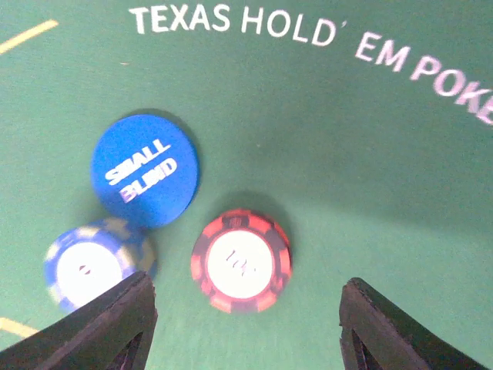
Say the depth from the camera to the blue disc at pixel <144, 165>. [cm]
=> 12.9
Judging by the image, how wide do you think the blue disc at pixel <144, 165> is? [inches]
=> 1.9
